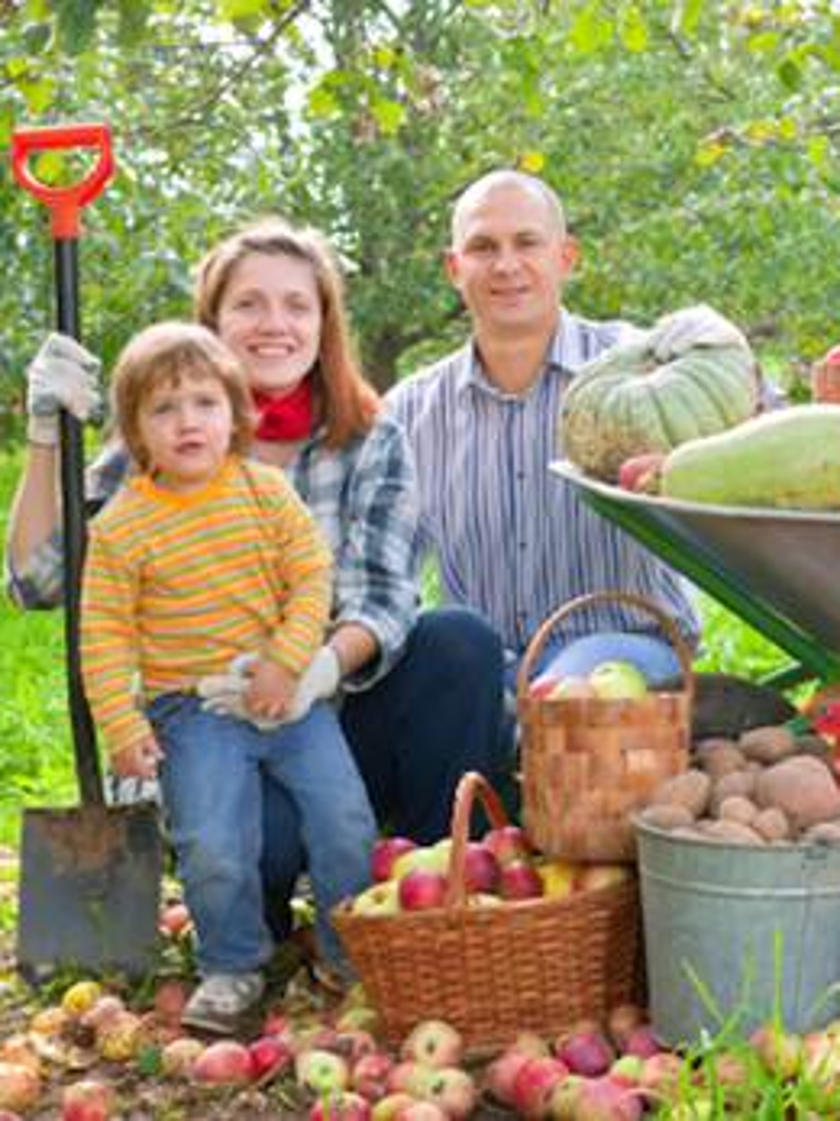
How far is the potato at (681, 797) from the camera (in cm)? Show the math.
Edge pixels: (645, 807), (707, 807)
Physical span ≈ 9.1 cm
Span in pixels = 707 − 645 = 62 px
Focal length ≈ 2110 px
Depth = focal length × physical span ÷ span in pixels = 2110 × 9.1 ÷ 62 = 309.7 cm
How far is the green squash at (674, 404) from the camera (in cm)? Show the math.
Edge pixels: (558, 436), (751, 348)
Physical span ≈ 35.6 cm
Span in pixels = √((751 − 558)² + (436 − 348)²) = 212 px
Depth = focal length × physical span ÷ span in pixels = 2110 × 35.6 ÷ 212 = 354.3 cm
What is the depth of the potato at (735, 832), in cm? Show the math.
Edge pixels: (698, 829), (763, 837)
Physical span ≈ 9.1 cm
Span in pixels = √((763 − 698)² + (837 − 829)²) = 65 px
Depth = focal length × physical span ÷ span in pixels = 2110 × 9.1 ÷ 65 = 295.4 cm
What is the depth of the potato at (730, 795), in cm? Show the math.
Edge pixels: (706, 802), (755, 802)
Physical span ≈ 7.1 cm
Span in pixels = 755 − 706 = 49 px
Depth = focal length × physical span ÷ span in pixels = 2110 × 7.1 ÷ 49 = 305.7 cm
